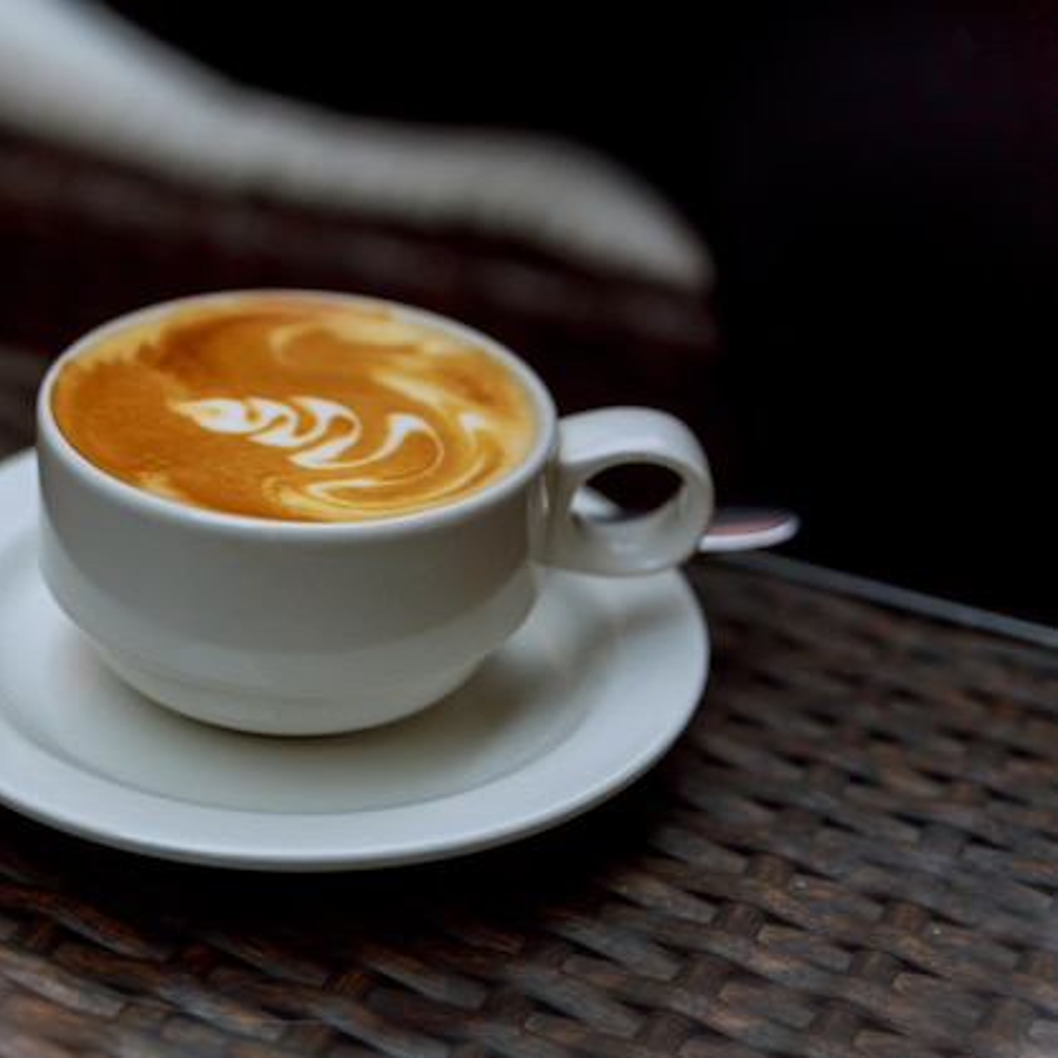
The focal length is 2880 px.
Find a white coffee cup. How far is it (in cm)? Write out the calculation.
Position in the image: (353, 572)
Endpoints: (54, 592), (709, 511)
Span in pixels = √((709 − 54)² + (592 − 511)²) = 660 px
Physical span ≈ 11.3 cm
Distance from the camera = focal length × physical span / span in pixels = 2880 × 11.3 / 660 = 49.3 cm
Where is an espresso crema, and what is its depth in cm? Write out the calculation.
Position in the image: (295, 407)
Endpoints: (52, 397), (539, 422)
Span in pixels = √((539 − 52)² + (422 − 397)²) = 488 px
Physical span ≈ 8.9 cm
Distance from the camera = focal length × physical span / span in pixels = 2880 × 8.9 / 488 = 52.5 cm
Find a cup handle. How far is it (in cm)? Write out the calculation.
Position in the image: (627, 531)
Endpoints: (594, 572), (660, 412)
Span in pixels = √((660 − 594)² + (572 − 412)²) = 173 px
Physical span ≈ 3.2 cm
Distance from the camera = focal length × physical span / span in pixels = 2880 × 3.2 / 173 = 53.3 cm
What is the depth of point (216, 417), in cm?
52.0
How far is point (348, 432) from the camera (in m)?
0.519
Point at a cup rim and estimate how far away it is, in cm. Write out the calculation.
Position in the image: (305, 526)
Endpoints: (36, 419), (554, 440)
Span in pixels = √((554 − 36)² + (440 − 419)²) = 518 px
Physical span ≈ 8.9 cm
Distance from the camera = focal length × physical span / span in pixels = 2880 × 8.9 / 518 = 49.5 cm
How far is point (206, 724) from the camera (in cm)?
52.0
